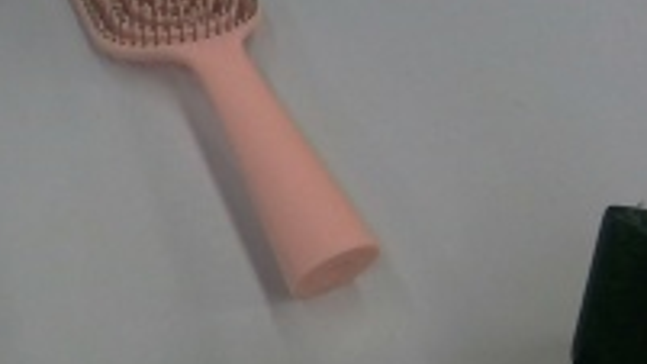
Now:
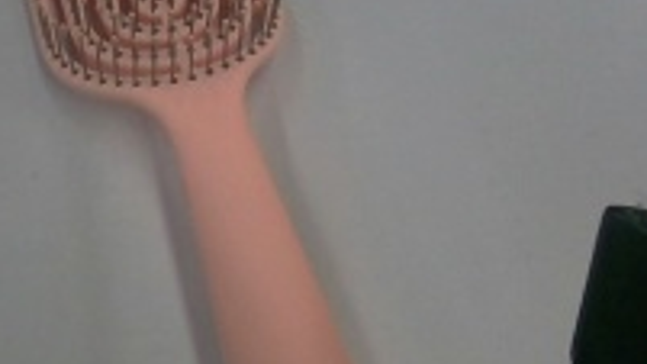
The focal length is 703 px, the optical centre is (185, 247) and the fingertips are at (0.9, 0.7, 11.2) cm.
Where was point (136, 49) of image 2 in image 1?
[163, 25]
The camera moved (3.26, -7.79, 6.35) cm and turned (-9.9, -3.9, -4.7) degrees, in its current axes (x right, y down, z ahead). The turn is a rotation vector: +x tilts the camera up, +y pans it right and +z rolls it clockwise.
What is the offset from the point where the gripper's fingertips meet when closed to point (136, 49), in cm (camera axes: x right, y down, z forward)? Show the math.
Same point in image 1: (163, 25)
Lens distortion: small
With the camera's turn undone = (163, 25) rotated by (9.9, 3.9, 4.7) degrees = (236, -117)
Parallax in y = -117 − 49 = -166 px
Pixels from centre = -117 − 247 = -364 px
Depth = (focal length × move down − pixels from centre × move ahead) ÷ parallax = (703 × (-7.79) − (-364) × 6.35) ÷ (-166) = (-5476.37 − (-2311.4)) ÷ (-166) = -3164.97 ÷ (-166) = 19.1 cm
Right of the camera = (x − centre x) × depth ÷ focal length = (136 − 185) × 19.1 ÷ 703 = -1.3 cm
Down from the camera = (y − centre y) × depth ÷ focal length = (49 − 247) × 19.1 ÷ 703 = -5.4 cm
Offset = (right, down, depth) − fingertips = (-1.3, -5.4, 19.1) − (0.9, 0.7, 11.2) = (-2.2, -6.1, 7.9) cm
Between the fingers? no
